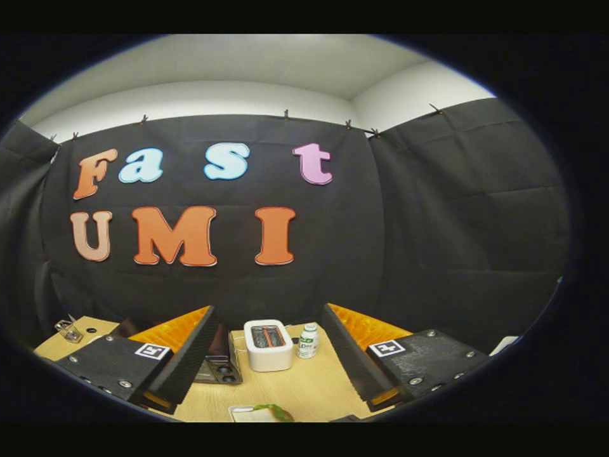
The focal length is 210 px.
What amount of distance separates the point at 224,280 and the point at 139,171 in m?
0.650

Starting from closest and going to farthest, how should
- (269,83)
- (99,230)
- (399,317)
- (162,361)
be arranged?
(162,361), (99,230), (399,317), (269,83)

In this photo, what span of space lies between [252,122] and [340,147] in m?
0.445

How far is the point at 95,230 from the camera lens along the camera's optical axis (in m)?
0.543

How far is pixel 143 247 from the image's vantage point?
626mm

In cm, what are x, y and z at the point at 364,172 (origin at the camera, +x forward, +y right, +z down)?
(97.2, 30.4, -31.3)

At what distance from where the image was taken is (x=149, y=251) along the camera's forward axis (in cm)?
63.6

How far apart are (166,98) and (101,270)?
4.757ft

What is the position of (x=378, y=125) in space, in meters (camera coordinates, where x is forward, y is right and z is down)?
(1.434, 0.642, -0.958)

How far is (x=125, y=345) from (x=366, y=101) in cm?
204.7

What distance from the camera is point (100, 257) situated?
1.790 ft

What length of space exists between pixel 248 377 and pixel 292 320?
0.380 metres

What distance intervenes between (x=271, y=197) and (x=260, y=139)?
0.306 metres

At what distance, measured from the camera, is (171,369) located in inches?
2.13

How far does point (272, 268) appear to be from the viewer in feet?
2.642

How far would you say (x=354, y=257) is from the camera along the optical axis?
93.9 centimetres

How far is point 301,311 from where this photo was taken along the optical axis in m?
0.837

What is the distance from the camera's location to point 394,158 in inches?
36.99

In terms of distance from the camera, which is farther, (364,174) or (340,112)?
(340,112)

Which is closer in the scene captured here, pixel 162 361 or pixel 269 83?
pixel 162 361

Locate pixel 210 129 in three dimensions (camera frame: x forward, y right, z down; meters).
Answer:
(0.751, -0.388, -0.508)

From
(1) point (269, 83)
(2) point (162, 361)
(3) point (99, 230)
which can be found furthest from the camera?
(1) point (269, 83)

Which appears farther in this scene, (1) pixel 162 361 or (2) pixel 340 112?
(2) pixel 340 112
